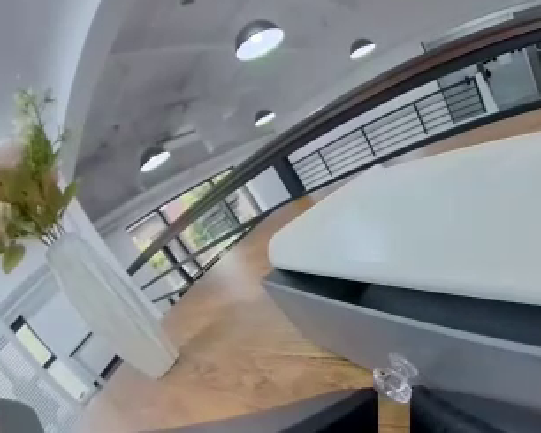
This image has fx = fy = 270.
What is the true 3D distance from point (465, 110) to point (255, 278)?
664.8 cm
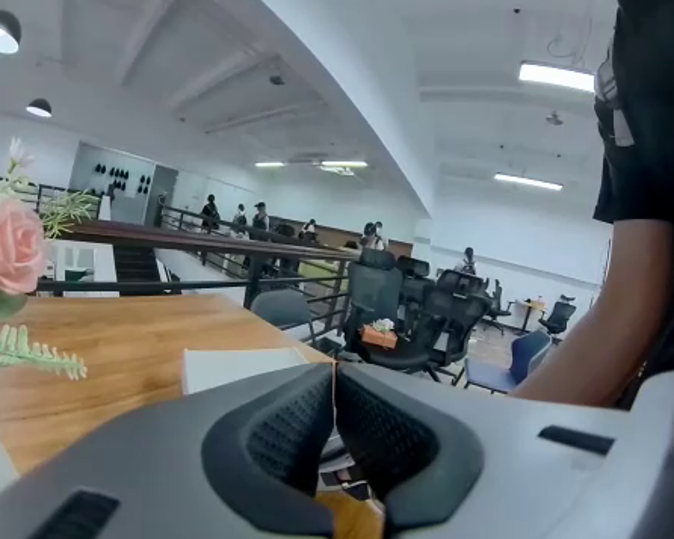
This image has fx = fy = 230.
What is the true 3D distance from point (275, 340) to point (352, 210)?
611.6 cm
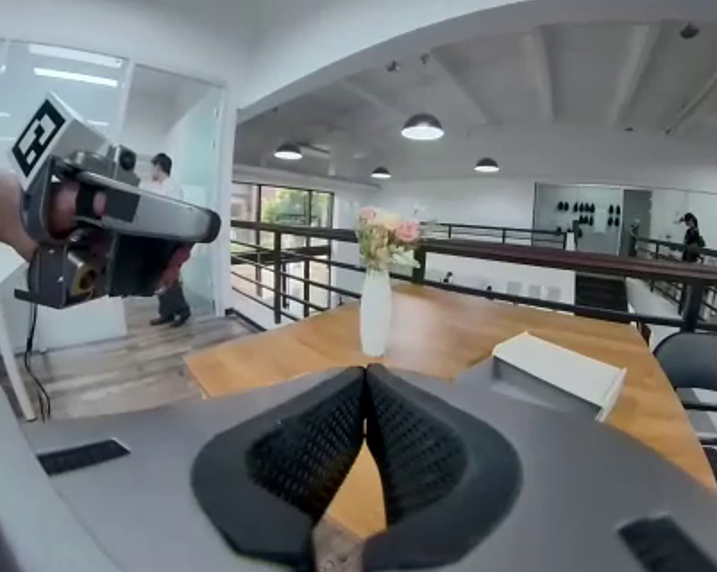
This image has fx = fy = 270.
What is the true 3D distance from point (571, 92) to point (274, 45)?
544.3 cm
